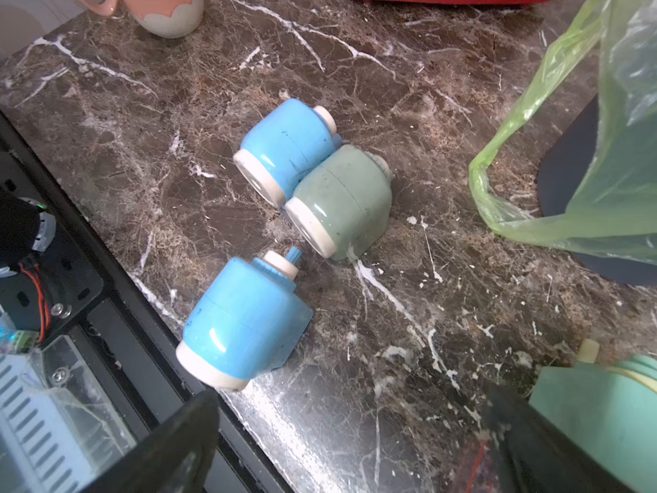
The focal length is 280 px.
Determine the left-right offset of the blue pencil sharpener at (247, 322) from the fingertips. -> Roughly 64 millimetres left.
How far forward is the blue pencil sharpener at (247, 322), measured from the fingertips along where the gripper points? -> That'd be 63 millimetres.
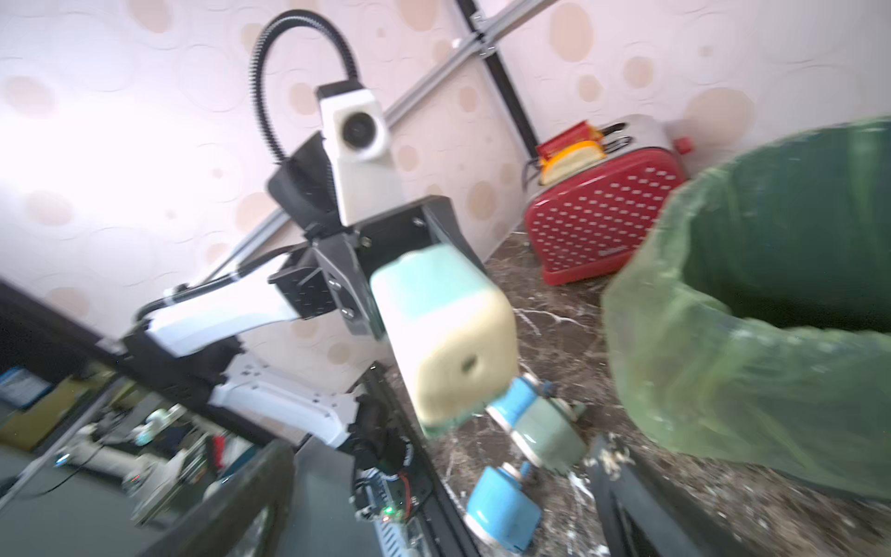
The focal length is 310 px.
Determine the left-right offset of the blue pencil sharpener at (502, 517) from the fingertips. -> Roughly 66 millimetres right.
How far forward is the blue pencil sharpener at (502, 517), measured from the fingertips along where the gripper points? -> That'd be 146 millimetres.
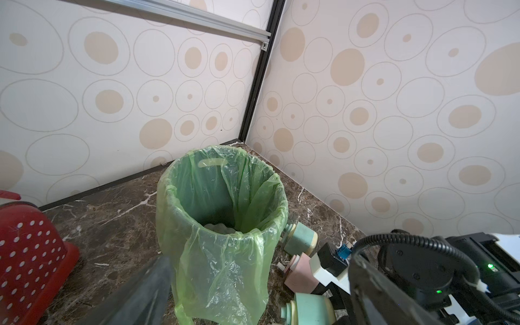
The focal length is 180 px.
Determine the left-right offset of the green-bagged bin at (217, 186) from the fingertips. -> Roughly 89 millimetres left.
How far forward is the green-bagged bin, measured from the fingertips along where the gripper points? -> That'd be 274 millimetres.
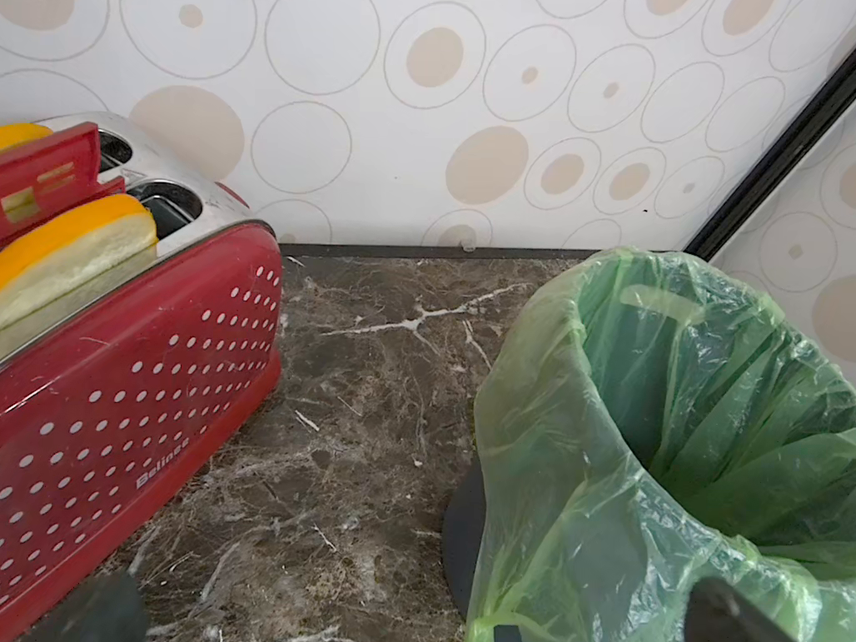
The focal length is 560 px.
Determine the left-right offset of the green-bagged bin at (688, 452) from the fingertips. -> Roughly 204 millimetres right.
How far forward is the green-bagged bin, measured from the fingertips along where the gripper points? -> That'd be 248 millimetres.
